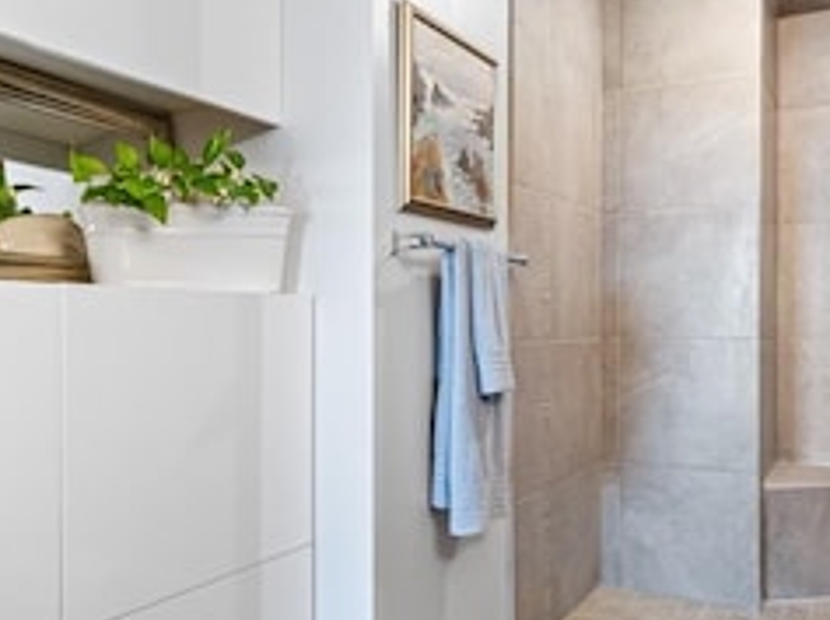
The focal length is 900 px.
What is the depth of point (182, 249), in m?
1.612
